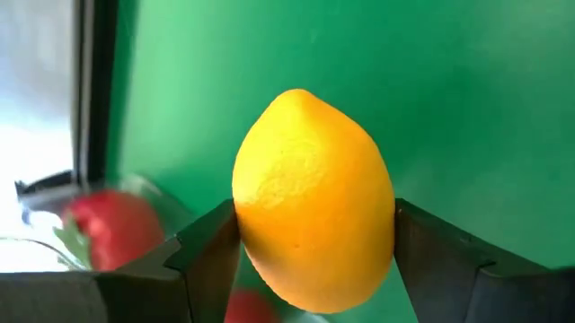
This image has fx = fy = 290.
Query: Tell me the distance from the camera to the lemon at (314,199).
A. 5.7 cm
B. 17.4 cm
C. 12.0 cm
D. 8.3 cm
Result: D
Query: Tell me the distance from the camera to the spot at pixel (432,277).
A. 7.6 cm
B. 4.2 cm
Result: A
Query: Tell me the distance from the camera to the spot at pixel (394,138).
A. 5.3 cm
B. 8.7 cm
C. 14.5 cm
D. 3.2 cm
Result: C
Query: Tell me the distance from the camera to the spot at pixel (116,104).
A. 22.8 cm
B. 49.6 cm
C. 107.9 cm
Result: A
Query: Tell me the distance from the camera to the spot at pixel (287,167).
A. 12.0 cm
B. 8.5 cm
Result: B
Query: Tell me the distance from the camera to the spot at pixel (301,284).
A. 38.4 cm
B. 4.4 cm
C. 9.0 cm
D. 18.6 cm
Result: C
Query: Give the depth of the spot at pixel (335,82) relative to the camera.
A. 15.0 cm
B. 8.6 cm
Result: A
